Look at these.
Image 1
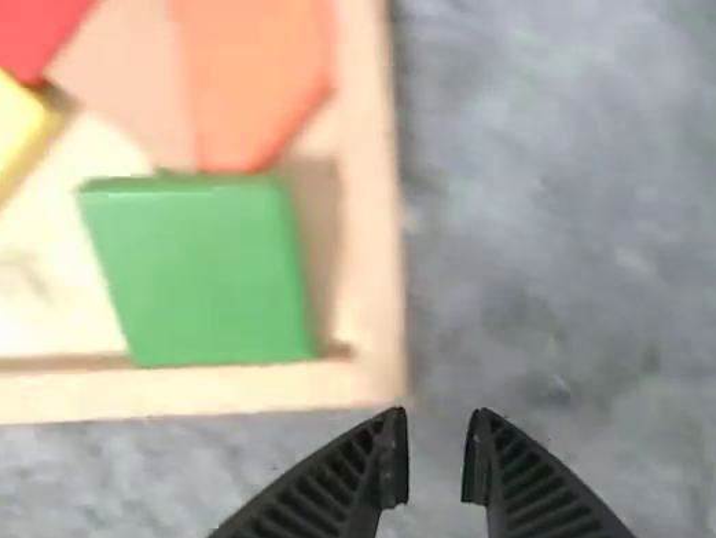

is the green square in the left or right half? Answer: left
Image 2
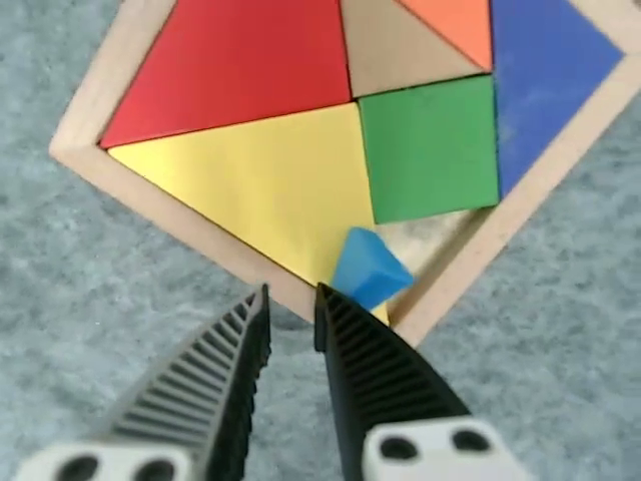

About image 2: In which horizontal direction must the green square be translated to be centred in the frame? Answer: left
